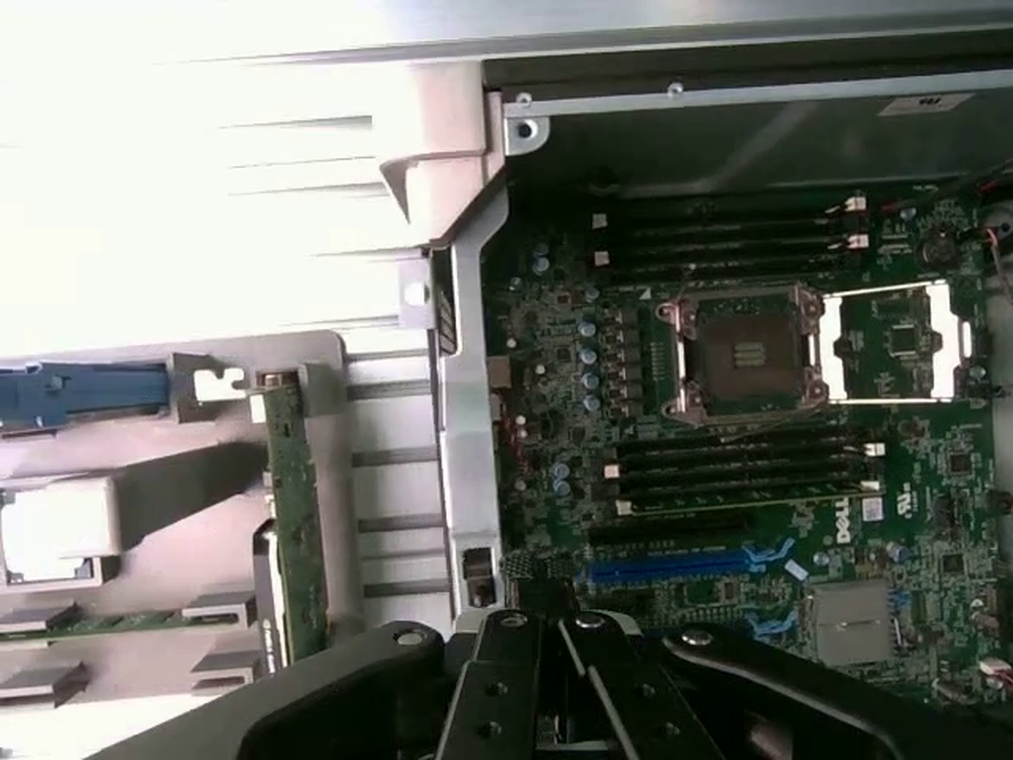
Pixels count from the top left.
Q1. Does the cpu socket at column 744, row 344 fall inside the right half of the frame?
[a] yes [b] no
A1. [a]

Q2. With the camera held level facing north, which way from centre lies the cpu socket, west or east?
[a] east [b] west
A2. [a]

